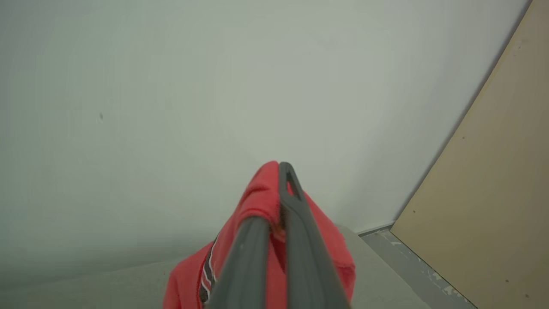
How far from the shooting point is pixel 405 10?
552 mm

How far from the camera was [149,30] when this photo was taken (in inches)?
13.29

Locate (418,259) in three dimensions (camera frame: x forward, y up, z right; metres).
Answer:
(1.134, -0.537, 0.798)

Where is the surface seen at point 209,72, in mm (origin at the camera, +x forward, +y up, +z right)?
(415, 185, -133)

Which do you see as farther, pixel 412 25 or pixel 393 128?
pixel 393 128

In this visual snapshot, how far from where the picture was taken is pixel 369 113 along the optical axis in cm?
70.0

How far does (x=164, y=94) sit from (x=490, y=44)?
1.266 m

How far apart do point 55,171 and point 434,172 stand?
4.816ft

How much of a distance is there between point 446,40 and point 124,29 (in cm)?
93.3

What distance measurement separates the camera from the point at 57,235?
0.414 meters

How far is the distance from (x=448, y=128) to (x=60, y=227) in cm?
149.7

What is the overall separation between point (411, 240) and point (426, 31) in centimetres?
108.5

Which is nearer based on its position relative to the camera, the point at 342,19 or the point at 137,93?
the point at 137,93

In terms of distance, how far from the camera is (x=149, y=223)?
50.7cm

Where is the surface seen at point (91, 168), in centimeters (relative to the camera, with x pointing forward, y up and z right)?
(39.1, -0.8, -35.9)

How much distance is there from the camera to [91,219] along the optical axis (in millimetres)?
433

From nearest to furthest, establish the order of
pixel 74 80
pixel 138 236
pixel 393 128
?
pixel 74 80 → pixel 138 236 → pixel 393 128

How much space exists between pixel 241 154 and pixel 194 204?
184 mm

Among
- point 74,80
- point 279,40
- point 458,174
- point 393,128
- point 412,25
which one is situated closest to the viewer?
point 74,80

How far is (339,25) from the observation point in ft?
1.620

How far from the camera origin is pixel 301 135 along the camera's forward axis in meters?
0.609

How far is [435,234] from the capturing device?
109.0 cm

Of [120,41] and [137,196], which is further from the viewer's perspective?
[137,196]
